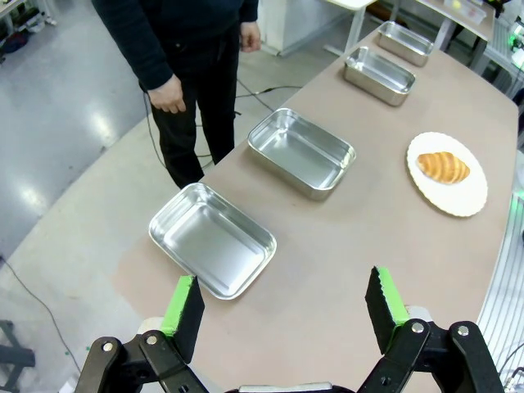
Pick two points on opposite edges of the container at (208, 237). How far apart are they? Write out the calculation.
Actual span ≈ 12.9 cm
Edge pixels: (185, 269), (237, 210)
Apparent span = √((237 - 185)² + (269 - 210)²) = 79 px
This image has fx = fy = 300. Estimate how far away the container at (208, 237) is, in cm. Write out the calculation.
Depth = focal length · actual span / apparent span = 300 · 12.9 / 79 = 49.0 cm
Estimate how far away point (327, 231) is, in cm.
51.6
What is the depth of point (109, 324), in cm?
122.7
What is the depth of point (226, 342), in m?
0.42
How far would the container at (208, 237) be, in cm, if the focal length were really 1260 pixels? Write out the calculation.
Depth = focal length · actual span / apparent span = 1260 · 12.9 / 79 = 205.7 cm
